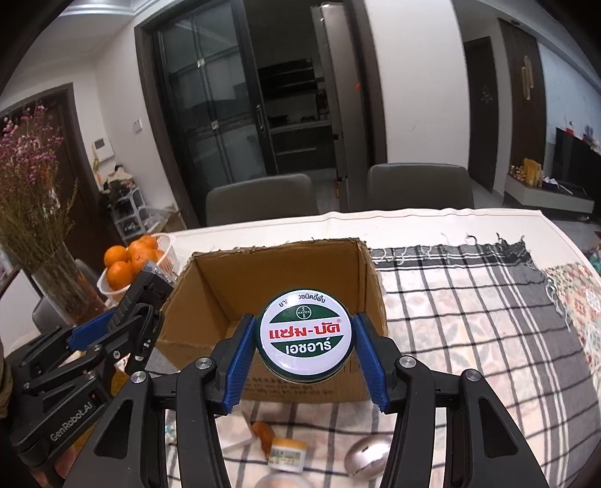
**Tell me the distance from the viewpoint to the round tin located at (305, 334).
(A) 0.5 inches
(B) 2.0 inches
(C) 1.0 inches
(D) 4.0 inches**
D

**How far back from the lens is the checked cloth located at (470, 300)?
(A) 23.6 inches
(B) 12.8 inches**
B

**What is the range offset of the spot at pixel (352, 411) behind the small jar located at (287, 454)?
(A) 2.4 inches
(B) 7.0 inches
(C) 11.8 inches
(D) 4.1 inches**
A

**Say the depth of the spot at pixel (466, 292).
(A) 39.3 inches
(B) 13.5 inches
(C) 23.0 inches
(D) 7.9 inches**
B

